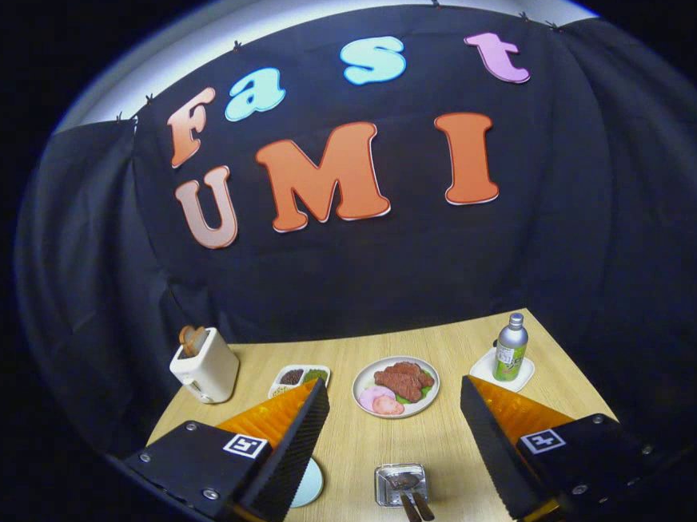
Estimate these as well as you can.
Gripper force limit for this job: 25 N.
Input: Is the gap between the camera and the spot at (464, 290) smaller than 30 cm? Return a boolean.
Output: False
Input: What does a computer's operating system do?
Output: It manages the computer's hardware and lets other programs run on it.
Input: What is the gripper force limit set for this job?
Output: 25 N
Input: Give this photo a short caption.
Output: Robot gripper facing a table of food
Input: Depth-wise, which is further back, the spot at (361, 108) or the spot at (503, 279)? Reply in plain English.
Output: The more distant is the spot at (503, 279).
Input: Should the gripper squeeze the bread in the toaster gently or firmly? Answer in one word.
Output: Gently
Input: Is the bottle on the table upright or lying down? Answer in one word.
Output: Upright
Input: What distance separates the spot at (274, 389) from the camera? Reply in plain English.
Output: It's roughly 58.7 cm from the lens.
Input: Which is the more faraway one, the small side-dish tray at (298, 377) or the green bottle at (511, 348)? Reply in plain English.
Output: I'd go with the small side-dish tray.
